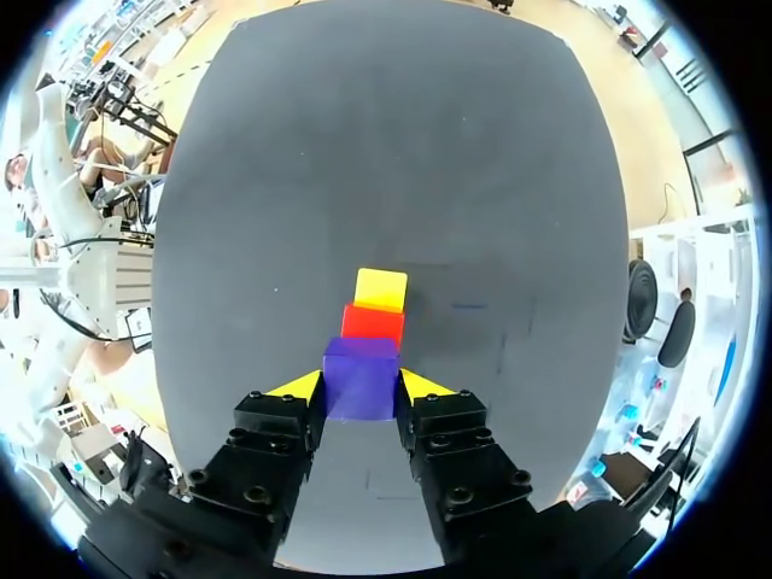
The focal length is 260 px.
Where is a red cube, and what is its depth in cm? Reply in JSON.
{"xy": [363, 322], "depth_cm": 13.1}
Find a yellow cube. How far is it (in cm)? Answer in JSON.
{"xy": [381, 288], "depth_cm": 15.5}
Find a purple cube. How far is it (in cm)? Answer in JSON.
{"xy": [360, 367], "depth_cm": 9.1}
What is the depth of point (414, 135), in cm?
23.8
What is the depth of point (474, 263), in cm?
23.4
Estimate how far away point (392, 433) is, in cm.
24.3
